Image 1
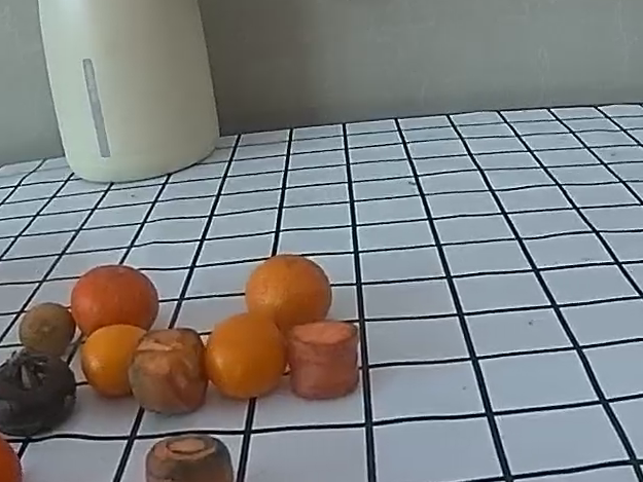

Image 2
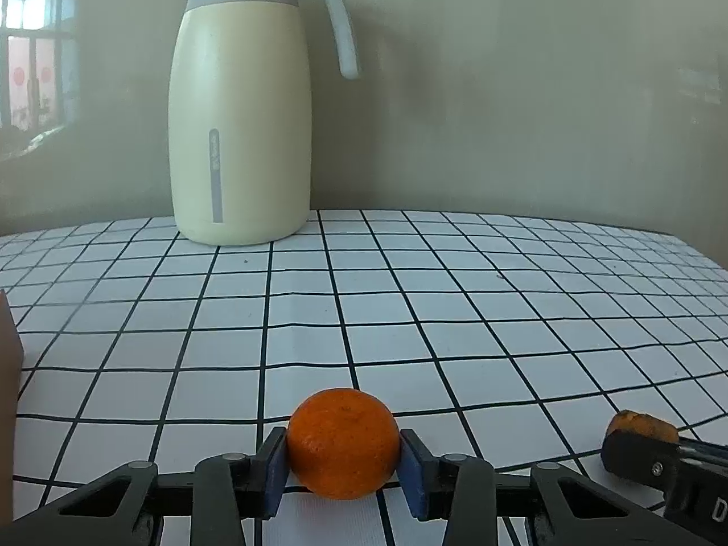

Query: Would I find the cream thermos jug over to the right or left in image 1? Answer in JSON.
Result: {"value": "left"}
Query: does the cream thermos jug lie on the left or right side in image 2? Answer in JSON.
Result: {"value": "left"}
